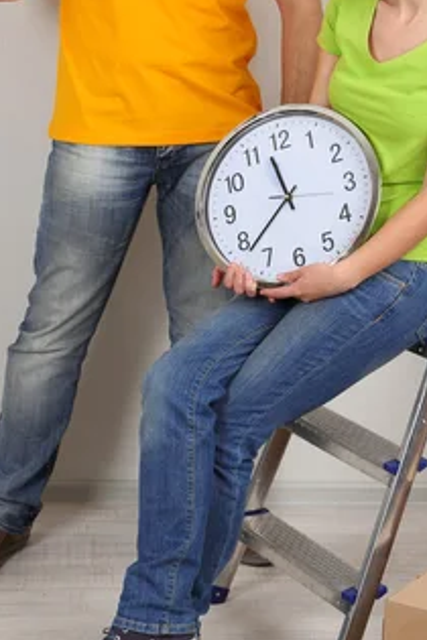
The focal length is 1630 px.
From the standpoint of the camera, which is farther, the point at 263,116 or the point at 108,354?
the point at 108,354

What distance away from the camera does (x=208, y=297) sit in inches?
119

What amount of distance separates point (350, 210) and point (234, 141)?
0.24m

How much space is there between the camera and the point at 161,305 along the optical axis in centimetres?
333

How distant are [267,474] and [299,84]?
2.33 feet

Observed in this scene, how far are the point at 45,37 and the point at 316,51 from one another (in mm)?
561

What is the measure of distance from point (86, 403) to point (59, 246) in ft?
1.59

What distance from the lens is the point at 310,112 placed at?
100 inches

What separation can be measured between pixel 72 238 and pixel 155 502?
68 centimetres

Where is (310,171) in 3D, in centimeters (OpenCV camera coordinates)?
(15, -23, 255)

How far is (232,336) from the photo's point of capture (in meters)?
2.54

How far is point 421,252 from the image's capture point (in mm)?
2550

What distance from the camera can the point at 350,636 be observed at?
8.44ft

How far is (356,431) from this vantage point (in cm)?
273

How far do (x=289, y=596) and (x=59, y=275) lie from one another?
72 cm

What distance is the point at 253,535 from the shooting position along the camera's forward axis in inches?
111

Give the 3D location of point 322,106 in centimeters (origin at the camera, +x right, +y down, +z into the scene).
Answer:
(17, -34, 260)

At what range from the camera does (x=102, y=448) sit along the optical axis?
11.1 ft

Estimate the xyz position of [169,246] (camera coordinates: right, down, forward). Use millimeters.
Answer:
(-82, -137, 3053)

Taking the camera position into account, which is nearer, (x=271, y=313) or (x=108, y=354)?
(x=271, y=313)
